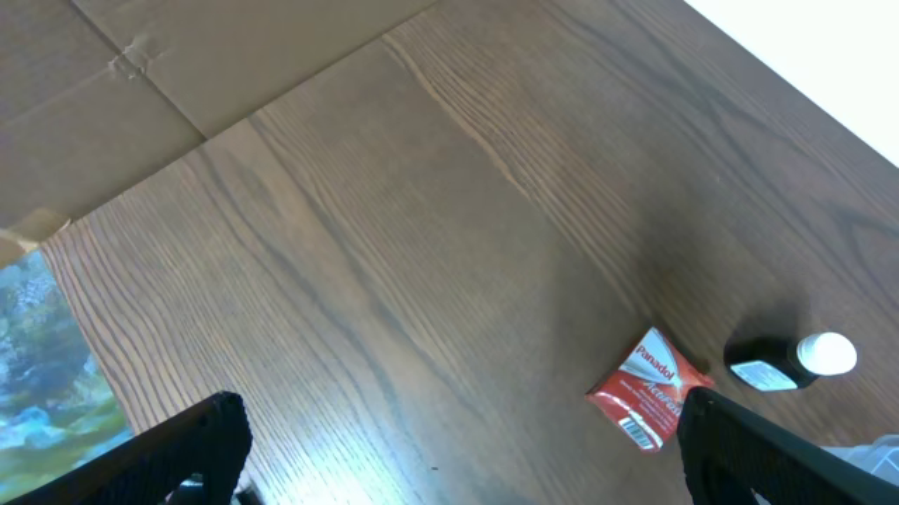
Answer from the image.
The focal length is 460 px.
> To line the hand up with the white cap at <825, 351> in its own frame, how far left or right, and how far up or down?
Right: 27.5 centimetres, down: 14.0 centimetres
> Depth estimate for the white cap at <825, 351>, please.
33.3 centimetres
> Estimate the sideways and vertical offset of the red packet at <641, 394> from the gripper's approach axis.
Right: 16.4 centimetres, down: 21.2 centimetres
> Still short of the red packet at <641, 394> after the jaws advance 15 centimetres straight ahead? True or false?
True
